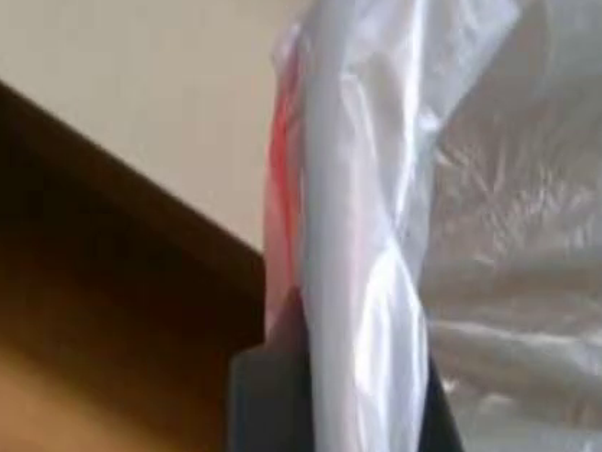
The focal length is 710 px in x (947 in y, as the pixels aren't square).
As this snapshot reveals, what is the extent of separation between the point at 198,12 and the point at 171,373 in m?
0.338

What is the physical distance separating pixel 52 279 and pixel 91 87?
11.21 inches

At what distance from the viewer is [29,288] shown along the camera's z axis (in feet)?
1.886

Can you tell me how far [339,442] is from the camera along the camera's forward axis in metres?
0.101

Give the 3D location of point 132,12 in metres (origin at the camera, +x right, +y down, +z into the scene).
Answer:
(-0.080, -0.075, 0.334)

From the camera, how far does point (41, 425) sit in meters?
0.501

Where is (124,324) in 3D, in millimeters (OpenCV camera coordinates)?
(-158, 65, 617)

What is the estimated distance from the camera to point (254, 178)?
373 mm

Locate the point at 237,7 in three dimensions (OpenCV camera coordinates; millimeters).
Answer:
(-30, -75, 335)

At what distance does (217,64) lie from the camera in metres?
0.346

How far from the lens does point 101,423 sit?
0.536 m

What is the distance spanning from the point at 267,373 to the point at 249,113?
0.246 meters

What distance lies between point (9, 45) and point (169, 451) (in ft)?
0.988

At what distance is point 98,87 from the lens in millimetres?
350

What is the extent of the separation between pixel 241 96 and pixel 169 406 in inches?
11.82

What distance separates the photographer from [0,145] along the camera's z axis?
2.179ft

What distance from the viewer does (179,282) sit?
2.305 feet
